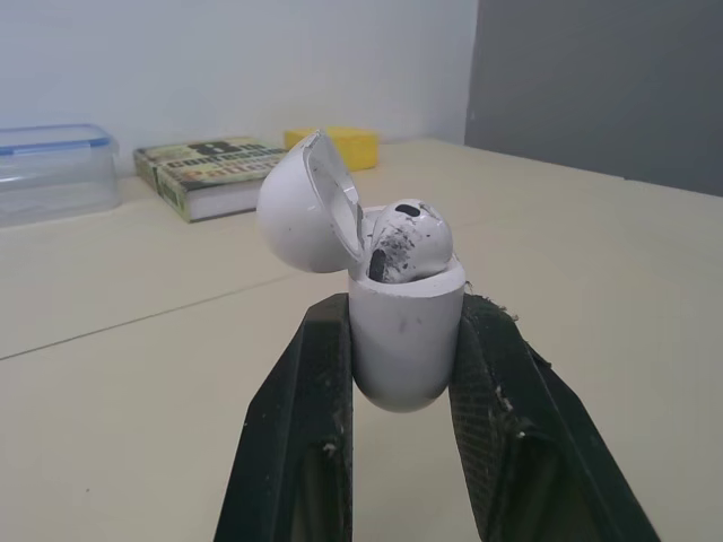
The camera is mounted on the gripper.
Which one is more distant from the lens: the surface at (x=450, y=392) or the surface at (x=581, y=408)?
=> The surface at (x=450, y=392) is further.
What's the camera's distance to the white earbud case seen at (x=401, y=328)?
=> I'd say 7.2 centimeters.
Report the depth value at the surface at (x=319, y=409).
=> It's roughly 6.2 centimeters from the lens.
how far away is the surface at (x=471, y=442) from the camera in this shot
=> Depth: 7.0 centimeters.
